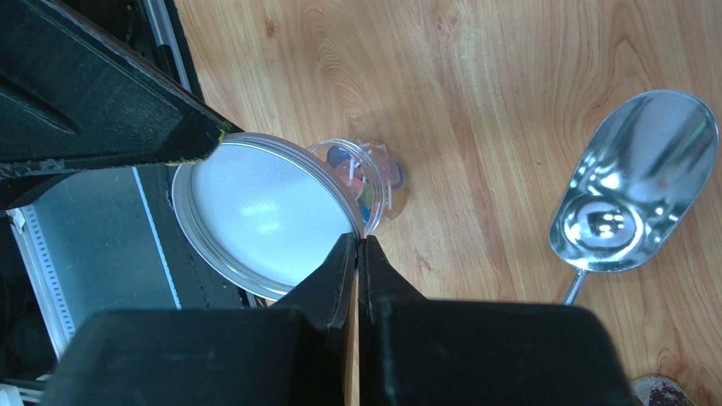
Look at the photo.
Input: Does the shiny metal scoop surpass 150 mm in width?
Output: No.
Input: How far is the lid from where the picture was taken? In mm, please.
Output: 156 mm.
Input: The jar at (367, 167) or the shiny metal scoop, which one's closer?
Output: The shiny metal scoop.
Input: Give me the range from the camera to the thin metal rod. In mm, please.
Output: 253 mm.
